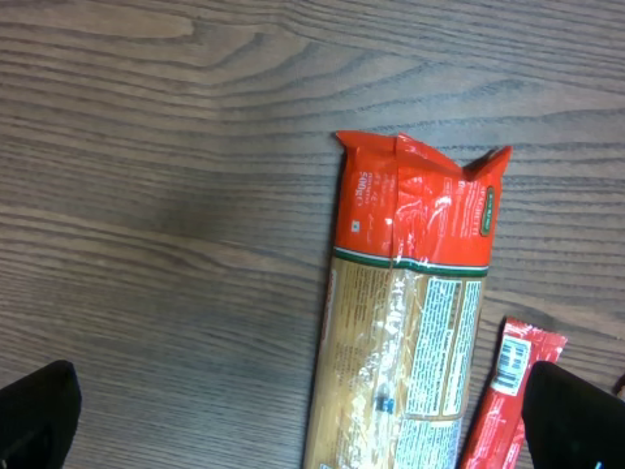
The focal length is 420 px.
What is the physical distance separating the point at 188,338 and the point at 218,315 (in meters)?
0.023

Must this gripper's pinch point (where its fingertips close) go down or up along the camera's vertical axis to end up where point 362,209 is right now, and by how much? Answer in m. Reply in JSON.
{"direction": "up", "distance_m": 0.047}

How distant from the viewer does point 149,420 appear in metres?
0.259

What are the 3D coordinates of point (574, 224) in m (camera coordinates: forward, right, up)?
(0.248, 0.151, 0.006)

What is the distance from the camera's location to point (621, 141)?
0.243 m

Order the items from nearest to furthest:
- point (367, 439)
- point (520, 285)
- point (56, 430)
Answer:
point (56, 430), point (367, 439), point (520, 285)

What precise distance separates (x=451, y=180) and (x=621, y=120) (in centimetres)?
11.7

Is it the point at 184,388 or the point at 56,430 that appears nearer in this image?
the point at 56,430

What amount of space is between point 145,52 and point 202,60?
0.108ft

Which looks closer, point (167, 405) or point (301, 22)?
point (301, 22)

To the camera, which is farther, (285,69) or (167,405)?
(167,405)

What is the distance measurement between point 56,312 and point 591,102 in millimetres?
335

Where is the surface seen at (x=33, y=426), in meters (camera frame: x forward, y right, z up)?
(0.079, -0.054, -0.037)

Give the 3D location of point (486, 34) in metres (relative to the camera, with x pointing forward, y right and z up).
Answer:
(0.235, 0.096, 0.110)

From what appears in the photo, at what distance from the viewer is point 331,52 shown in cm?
23.5

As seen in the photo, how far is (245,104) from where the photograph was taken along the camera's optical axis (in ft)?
0.779

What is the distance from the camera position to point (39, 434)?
8.1 centimetres

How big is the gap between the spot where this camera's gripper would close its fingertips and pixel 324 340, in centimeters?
14.3

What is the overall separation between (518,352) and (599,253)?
7.4cm

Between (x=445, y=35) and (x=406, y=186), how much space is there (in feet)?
0.307

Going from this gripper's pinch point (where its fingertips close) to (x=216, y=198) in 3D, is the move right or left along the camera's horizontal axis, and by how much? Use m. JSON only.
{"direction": "left", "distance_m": 0.051}

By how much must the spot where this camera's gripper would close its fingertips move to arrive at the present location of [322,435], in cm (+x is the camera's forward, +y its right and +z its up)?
(14.2, 1.0, -7.9)

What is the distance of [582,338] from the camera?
256mm

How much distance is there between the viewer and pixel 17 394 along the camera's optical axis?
2.99 inches

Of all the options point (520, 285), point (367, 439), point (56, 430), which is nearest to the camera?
point (56, 430)

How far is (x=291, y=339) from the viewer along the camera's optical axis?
9.99 inches

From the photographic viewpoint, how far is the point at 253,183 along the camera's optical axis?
0.243 meters
